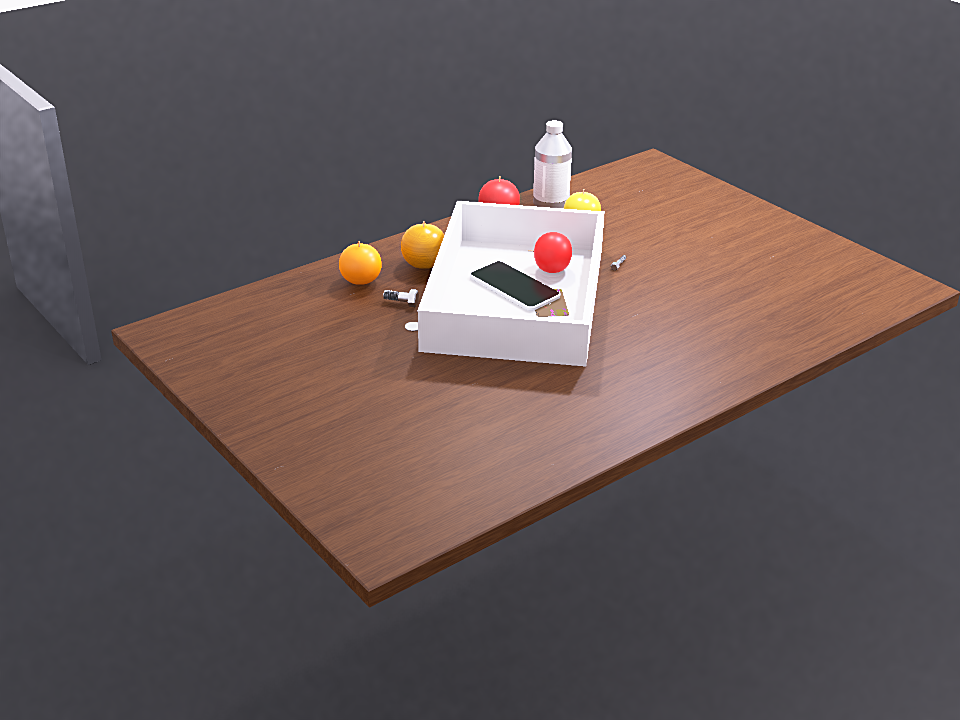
Query: What distance separates point (445, 456) from the camera?
(a) 59 centimeters
(b) 172 centimeters
(c) 100 centimeters
(d) 294 centimeters
Result: b
Query: Quick one: depth of the bolt @ (403, 296)?
(a) 205 centimeters
(b) 133 centimeters
Result: a
Query: In this photo, does the phone @ (515, 285) lie less than 500 centimeters from the point the shot was taken from?
(a) Yes
(b) No
Result: a
Query: Which is closer: point (554, 283), point (471, 455)?
(a) point (554, 283)
(b) point (471, 455)
Result: b
Query: Quick sanity check: the bottle @ (552, 168) more than 500 centimeters out from the camera?
(a) No
(b) Yes
Result: a
Query: From the camera, how far is point (701, 599)?
(a) 145 centimeters
(b) 78 centimeters
(c) 42 centimeters
(d) 270 centimeters
Result: d
Query: Distance of point (555, 231) from the lens?
(a) 152 centimeters
(b) 104 centimeters
(c) 221 centimeters
(d) 321 centimeters
Result: c
Query: Depth of point (458, 251) from the viewer?
(a) 476 centimeters
(b) 221 centimeters
(c) 2210 centimeters
(d) 1026 centimeters
Result: b
